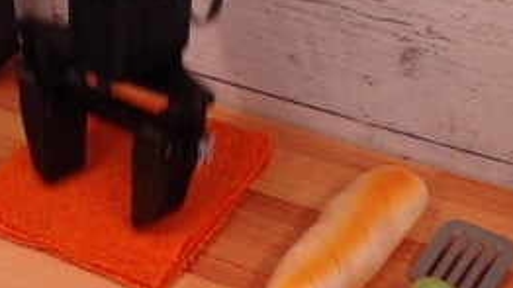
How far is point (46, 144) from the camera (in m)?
0.518
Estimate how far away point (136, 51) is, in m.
0.472
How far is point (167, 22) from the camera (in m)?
0.480
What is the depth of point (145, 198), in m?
0.490
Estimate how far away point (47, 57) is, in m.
0.501
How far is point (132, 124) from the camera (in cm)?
48.7
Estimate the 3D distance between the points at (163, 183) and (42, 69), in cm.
7.5
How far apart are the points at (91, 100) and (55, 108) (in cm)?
2.4
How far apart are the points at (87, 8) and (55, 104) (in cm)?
6.0
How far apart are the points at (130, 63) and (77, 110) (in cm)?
6.0
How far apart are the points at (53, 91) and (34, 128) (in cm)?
1.9
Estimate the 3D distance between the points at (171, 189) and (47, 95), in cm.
6.6
